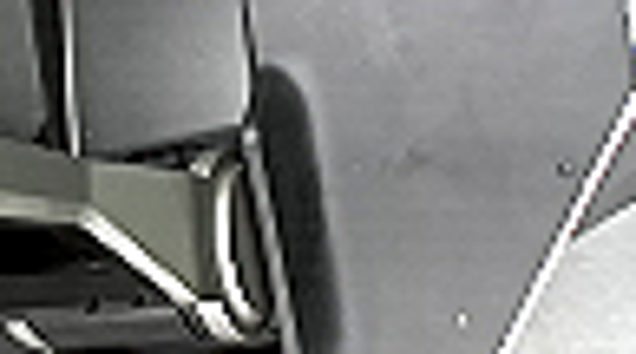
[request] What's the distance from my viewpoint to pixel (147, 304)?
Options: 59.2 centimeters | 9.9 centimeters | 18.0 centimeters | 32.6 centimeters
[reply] 32.6 centimeters
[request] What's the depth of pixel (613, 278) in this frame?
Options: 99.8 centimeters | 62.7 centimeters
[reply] 62.7 centimeters
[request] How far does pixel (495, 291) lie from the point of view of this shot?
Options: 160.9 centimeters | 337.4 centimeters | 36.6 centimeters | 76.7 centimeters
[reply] 36.6 centimeters
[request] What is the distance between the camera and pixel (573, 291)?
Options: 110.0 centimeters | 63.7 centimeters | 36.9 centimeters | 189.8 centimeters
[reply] 63.7 centimeters
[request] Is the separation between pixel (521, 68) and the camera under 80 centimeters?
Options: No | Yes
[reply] Yes
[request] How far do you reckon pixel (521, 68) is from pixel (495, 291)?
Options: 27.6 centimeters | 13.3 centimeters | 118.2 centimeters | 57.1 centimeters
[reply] 13.3 centimeters
